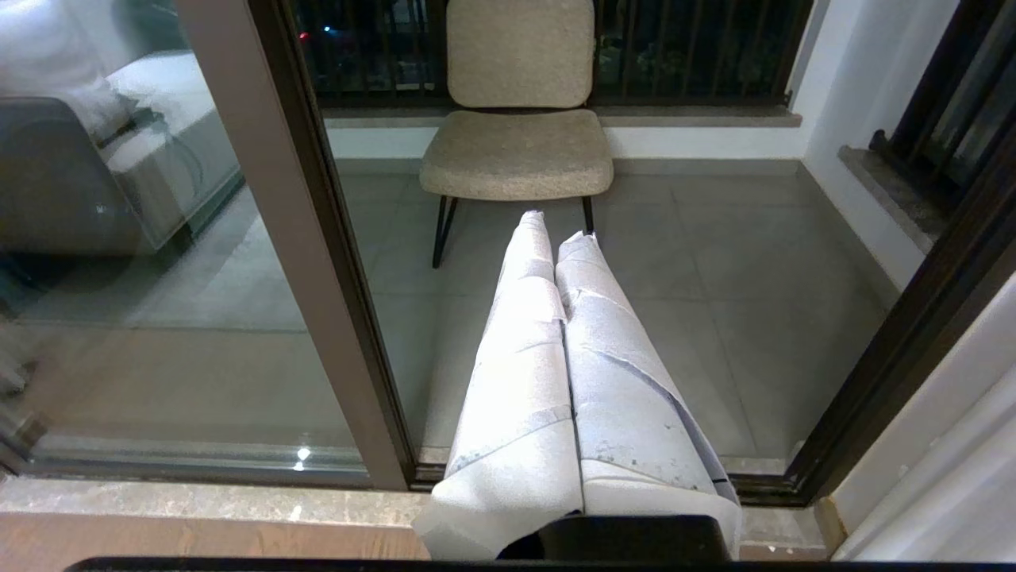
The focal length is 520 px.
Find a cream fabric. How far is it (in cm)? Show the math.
Position in the image: (498, 157)
Edge pixels: (423, 156), (609, 154)
Span in the image = √((609 − 423)² + (156 − 154)²) = 186 px
Real span ≈ 62.7 cm
Depth = focal length × real span ÷ span in the image = 520 × 62.7 ÷ 186 = 175.3 cm
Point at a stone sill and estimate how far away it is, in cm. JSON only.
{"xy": [371, 117], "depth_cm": 231.0}
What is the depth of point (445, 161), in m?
1.734
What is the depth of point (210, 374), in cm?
112.2
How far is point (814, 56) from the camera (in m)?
2.007
